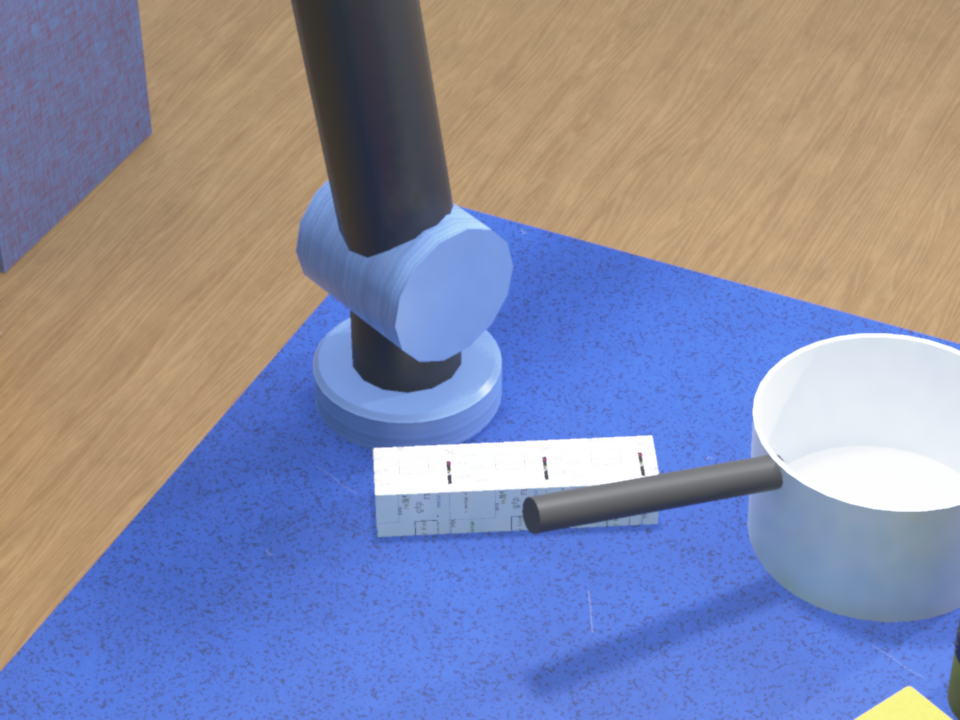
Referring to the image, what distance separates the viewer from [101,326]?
2.827 meters

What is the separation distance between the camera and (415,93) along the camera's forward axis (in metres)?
1.471

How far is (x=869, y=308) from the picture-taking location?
284.6cm

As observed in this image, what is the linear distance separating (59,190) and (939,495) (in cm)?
163.0

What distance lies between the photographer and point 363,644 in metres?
1.487

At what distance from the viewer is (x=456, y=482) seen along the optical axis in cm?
154.6

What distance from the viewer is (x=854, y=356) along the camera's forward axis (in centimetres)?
157.6

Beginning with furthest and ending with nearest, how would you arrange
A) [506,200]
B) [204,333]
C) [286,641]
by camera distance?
1. [506,200]
2. [204,333]
3. [286,641]

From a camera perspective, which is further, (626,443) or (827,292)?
(827,292)

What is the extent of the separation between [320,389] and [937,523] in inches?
16.89

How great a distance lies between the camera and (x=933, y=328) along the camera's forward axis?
2816mm

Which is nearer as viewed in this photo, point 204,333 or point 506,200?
point 204,333

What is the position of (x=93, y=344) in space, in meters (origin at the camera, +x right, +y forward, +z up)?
(-0.446, 2.801, 0.018)

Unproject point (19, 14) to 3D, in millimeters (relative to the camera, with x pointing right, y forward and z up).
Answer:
(-528, 2780, 396)

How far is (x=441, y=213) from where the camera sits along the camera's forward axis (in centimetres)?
154.5

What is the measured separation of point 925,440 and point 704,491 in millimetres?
227

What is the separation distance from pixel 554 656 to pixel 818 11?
6.731ft
